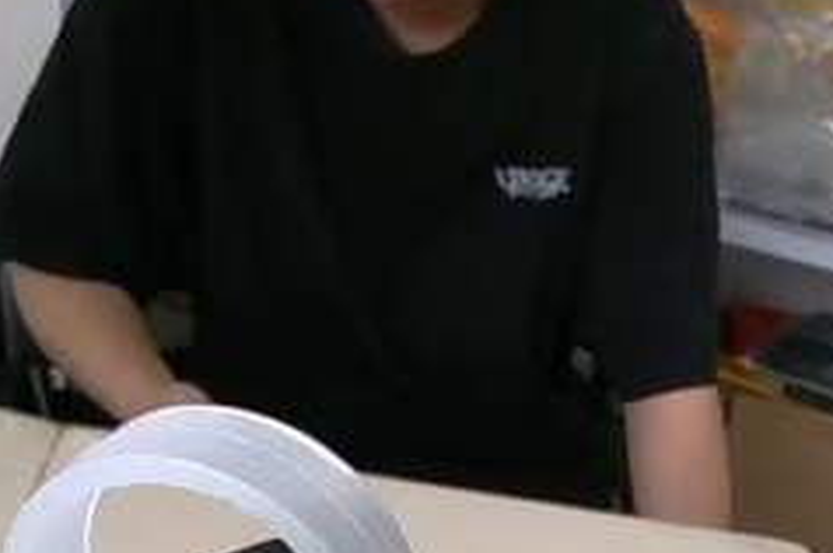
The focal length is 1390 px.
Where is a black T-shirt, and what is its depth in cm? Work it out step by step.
Position in the image: (411, 239)
Endpoints: (75, 0), (711, 301)
Size in the image = √((711 - 75)² + (301 - 0)²) = 704 px
Physical size ≈ 48.6 cm
Depth = focal length × physical size / size in the image = 1390 × 48.6 / 704 = 96.0 cm
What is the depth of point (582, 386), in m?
1.162
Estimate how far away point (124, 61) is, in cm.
92.6
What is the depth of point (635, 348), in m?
1.012
